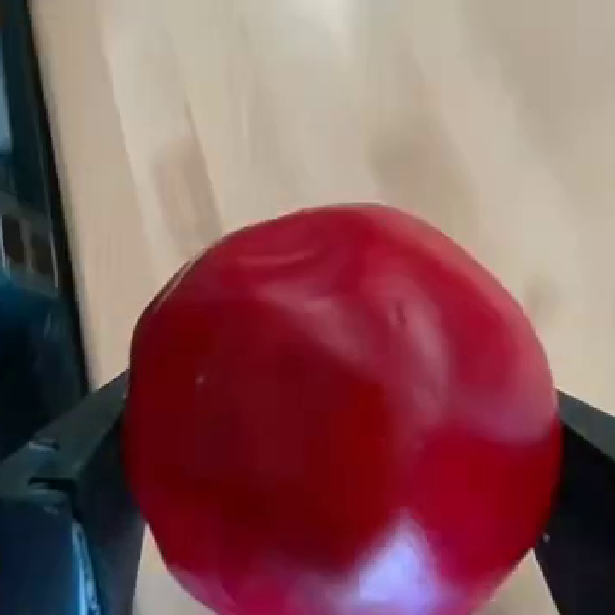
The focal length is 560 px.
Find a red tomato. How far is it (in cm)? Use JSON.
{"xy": [344, 436], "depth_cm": 6.5}
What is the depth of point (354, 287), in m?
0.07
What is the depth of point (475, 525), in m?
0.07
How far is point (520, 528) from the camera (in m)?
0.07
